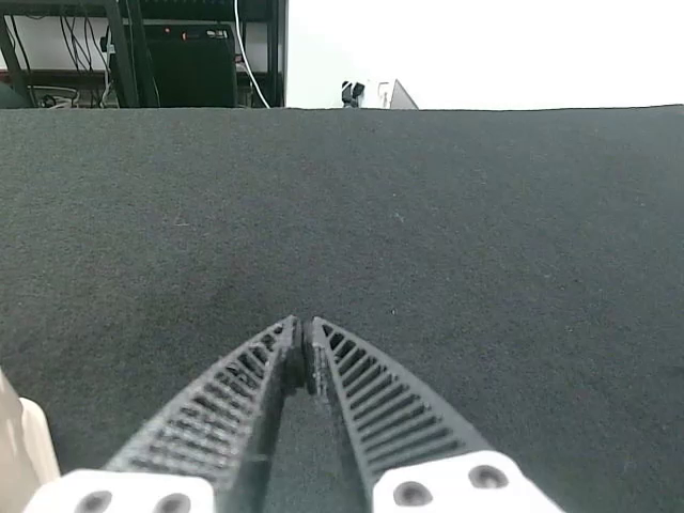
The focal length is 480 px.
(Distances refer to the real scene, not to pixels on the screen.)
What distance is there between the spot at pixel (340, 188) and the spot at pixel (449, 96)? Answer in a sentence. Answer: My estimate is 109.2 cm.
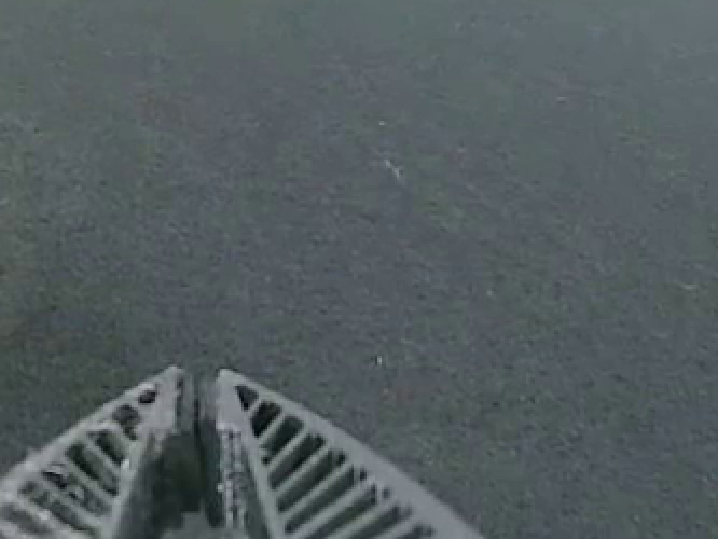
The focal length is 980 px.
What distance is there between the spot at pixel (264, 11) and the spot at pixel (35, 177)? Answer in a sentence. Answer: My estimate is 15.7 cm.
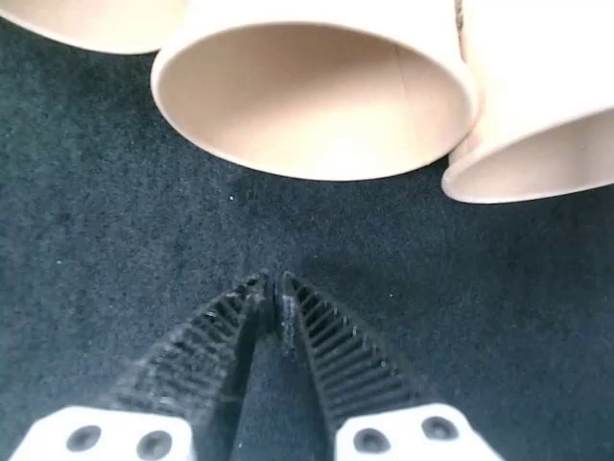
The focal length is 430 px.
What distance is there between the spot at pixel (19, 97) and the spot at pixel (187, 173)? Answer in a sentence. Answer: My estimate is 6.2 cm.
